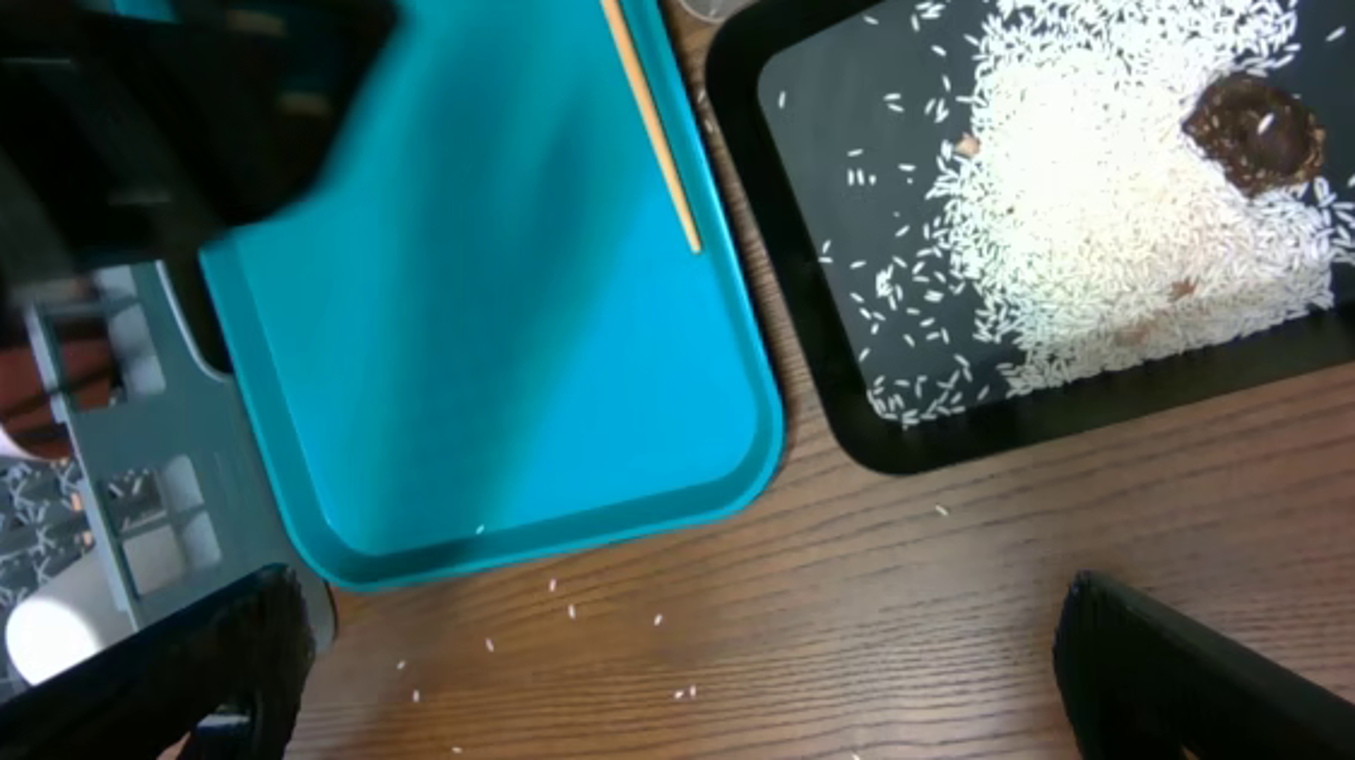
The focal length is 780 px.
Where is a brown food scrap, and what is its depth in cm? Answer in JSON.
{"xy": [1255, 131], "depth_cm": 25.5}
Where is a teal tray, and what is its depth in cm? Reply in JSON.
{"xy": [501, 352], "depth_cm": 39.4}
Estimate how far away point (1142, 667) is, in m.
0.078
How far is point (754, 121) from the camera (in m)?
0.330
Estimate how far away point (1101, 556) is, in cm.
30.7
